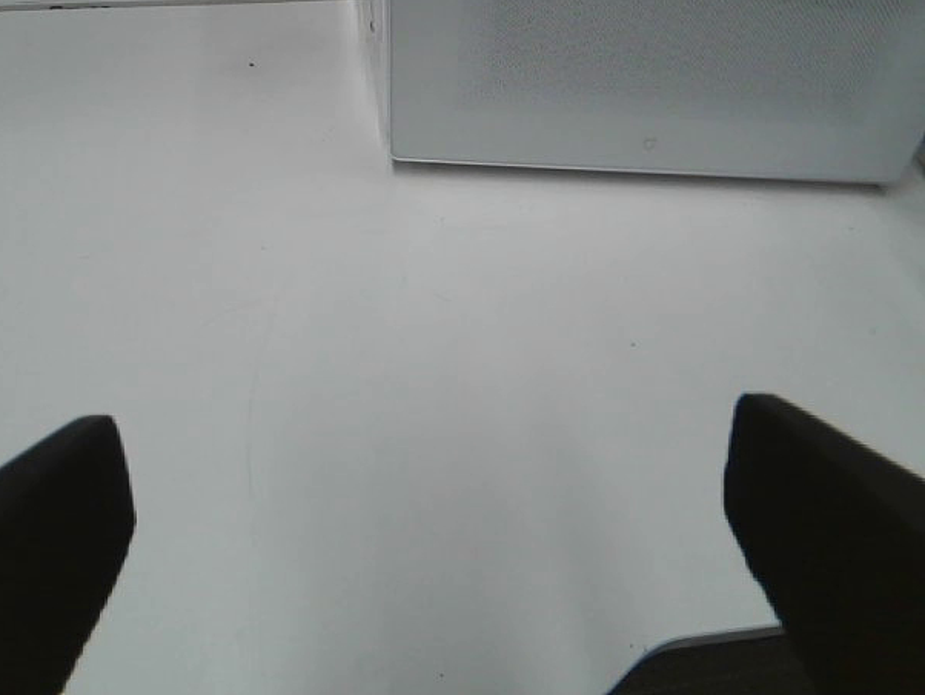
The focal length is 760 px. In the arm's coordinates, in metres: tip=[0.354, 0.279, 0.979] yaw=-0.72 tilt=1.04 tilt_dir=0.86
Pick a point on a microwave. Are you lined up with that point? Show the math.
Microwave: at (676, 65)
Going straight down, the gripper lands: below the image
Offset right in the image ≈ 0.164 m
Offset up in the image ≈ 0.376 m
Image right, in the arm's axes = (cos(yaw), sin(yaw)) = (cos(-0.72), sin(-0.72)) = (0.752, -0.659)
Image up, in the arm's axes = (-sin(yaw), cos(yaw)) = (0.659, 0.752)
Move = offset right · image right + offset up · image up = 0.164 · (0.752, -0.659) + 0.376 · (0.659, 0.752) = (0.371, 0.175) m
Target = tip + move = (0.354, 0.279) + (0.371, 0.175) = (0.725, 0.454) m
Length of the move = √(0.371² + 0.175²) = 0.410 m
Lined up (within 0.02 m)? 0.410 ≥ 0.02, so no
